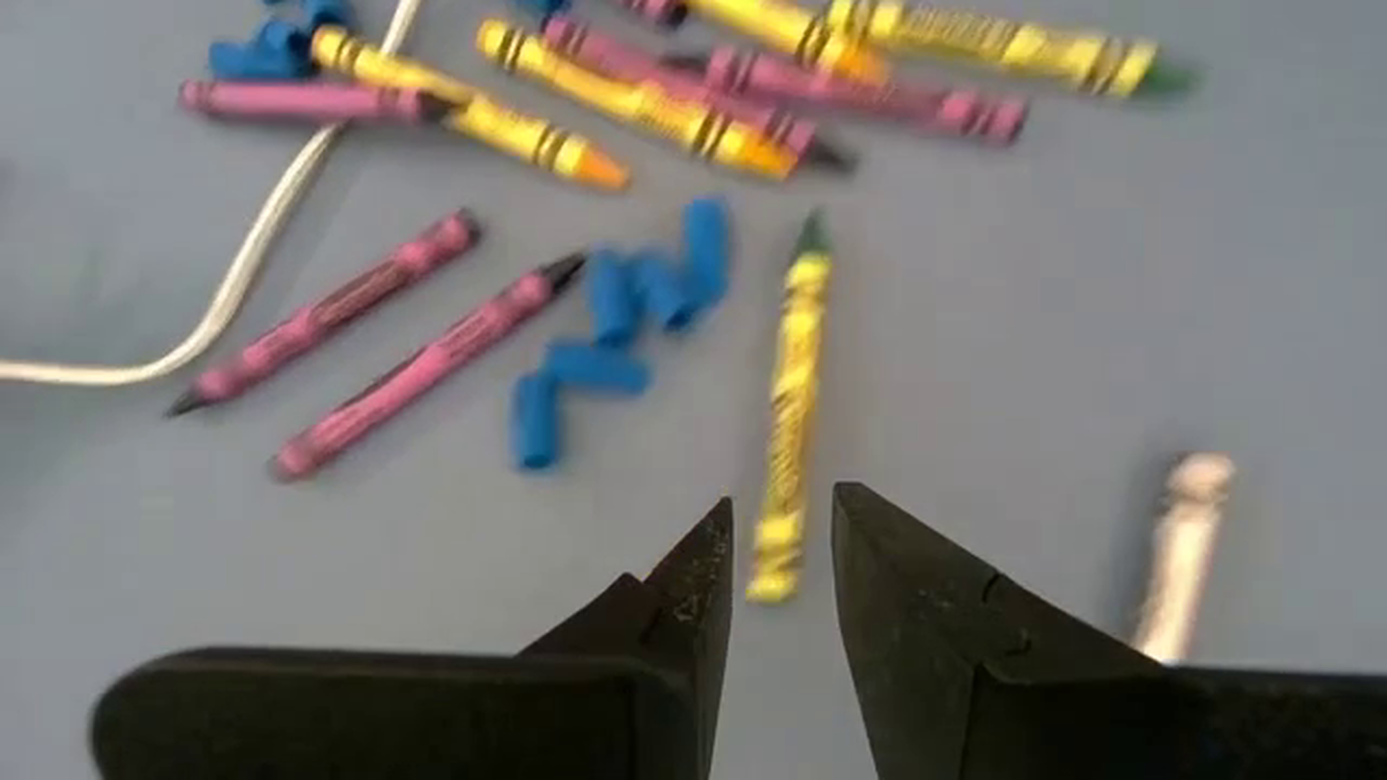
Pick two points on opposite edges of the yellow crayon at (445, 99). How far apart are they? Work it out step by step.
Real size ≈ 9.3 cm
Edge pixels: (312, 38), (625, 183)
Apparent size = √((625 - 312)² + (183 - 38)²) = 345 px
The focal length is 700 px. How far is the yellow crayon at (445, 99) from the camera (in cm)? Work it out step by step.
Distance from the camera = focal length · real size / apparent size = 700 · 9.3 / 345 = 18.9 cm
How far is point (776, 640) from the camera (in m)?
0.156
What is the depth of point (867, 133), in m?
0.178
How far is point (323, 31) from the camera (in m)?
0.184
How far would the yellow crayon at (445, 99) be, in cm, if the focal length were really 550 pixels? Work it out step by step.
Distance from the camera = focal length · real size / apparent size = 550 · 9.3 / 345 = 14.8 cm
